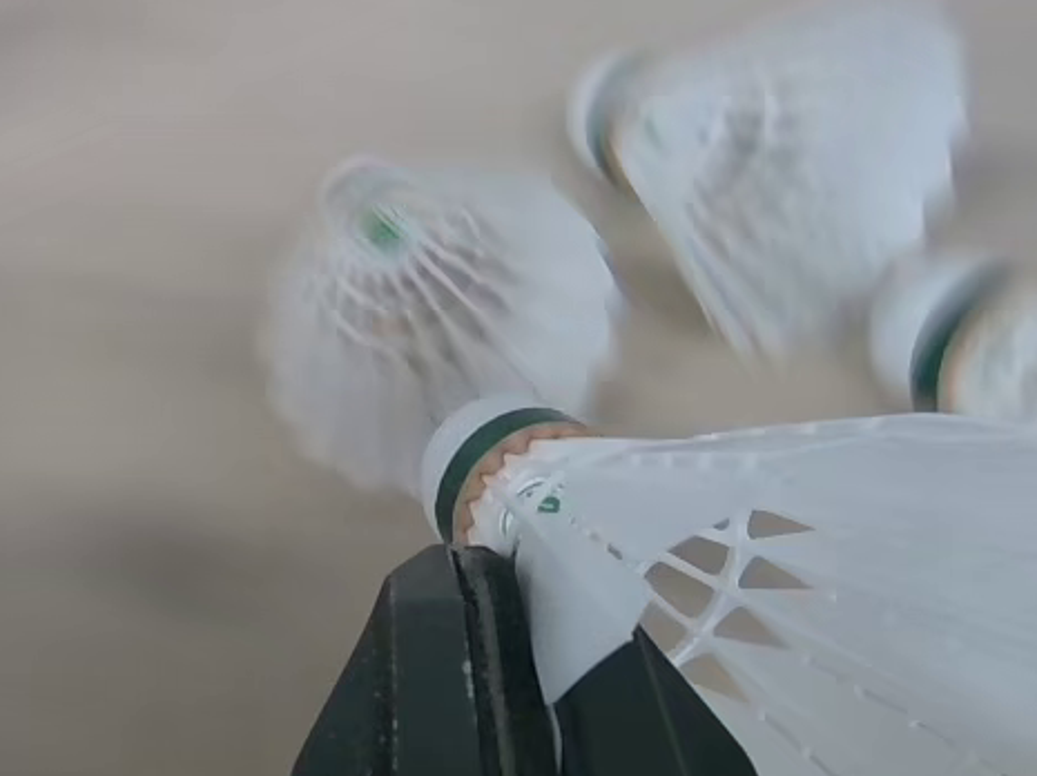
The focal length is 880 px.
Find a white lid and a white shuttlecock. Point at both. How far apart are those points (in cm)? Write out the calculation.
White lid: at (926, 286), depth ≈ 17.2 cm
White shuttlecock: at (440, 288), depth ≈ 18.4 cm
Gap in the image plane ≈ 9.6 cm
Depth gap = 18.4 - 17.2 = 1.2 cm
Straight-line distance = √(gap in the image plane² + depth gap²) = √(9.6² + 1.2²) = 9.7 cm
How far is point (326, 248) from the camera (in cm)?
19.6
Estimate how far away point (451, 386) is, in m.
0.179
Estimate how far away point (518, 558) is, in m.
0.085
